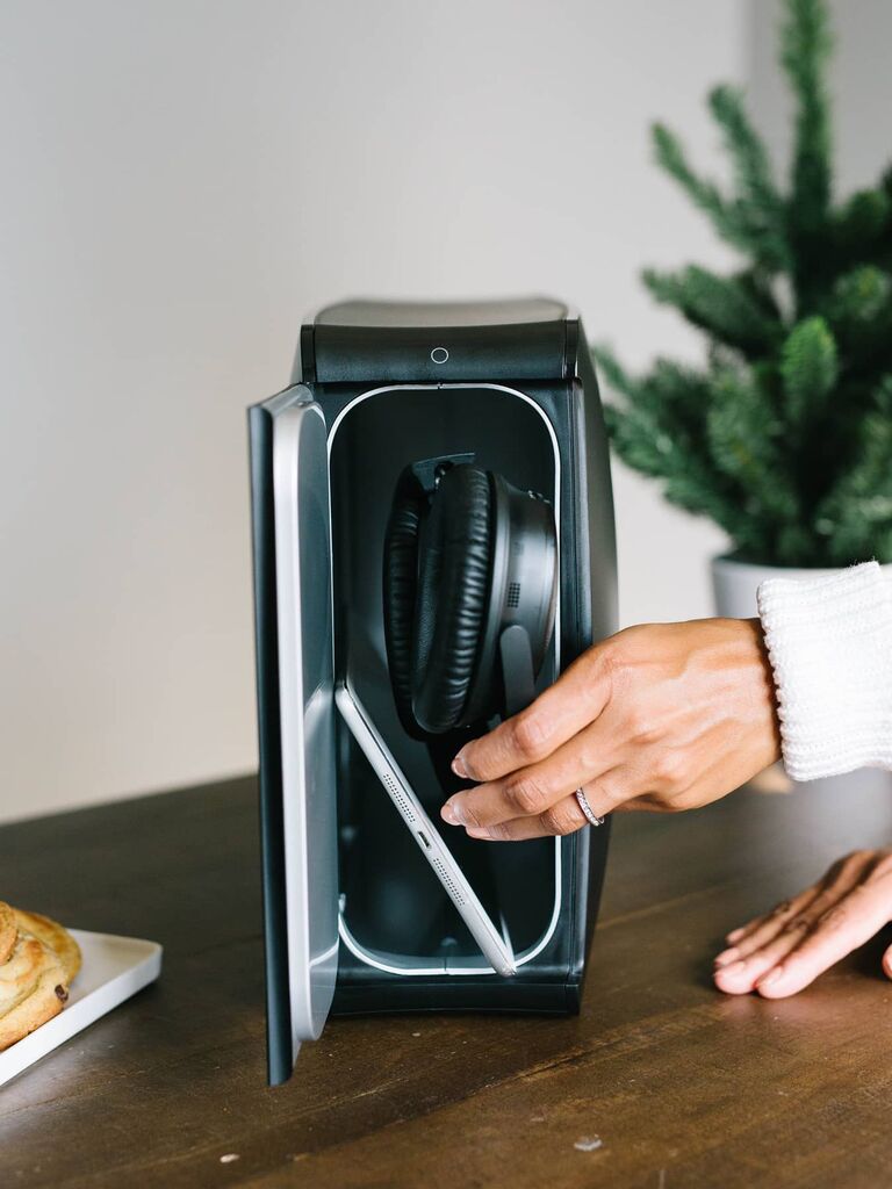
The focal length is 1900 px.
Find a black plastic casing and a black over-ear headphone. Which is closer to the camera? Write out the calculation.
Black plastic casing: at (584, 596), depth ≈ 78.5 cm
Black over-ear headphone: at (465, 595), depth ≈ 70.0 cm
Comparison: 70.0 < 78.5
Answer: black over-ear headphone
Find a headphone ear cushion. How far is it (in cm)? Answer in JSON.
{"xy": [452, 596], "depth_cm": 70.0}
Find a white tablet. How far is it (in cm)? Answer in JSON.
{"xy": [425, 831], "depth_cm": 77.2}
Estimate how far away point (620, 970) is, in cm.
83.1
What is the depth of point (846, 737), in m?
0.786
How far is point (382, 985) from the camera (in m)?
0.789
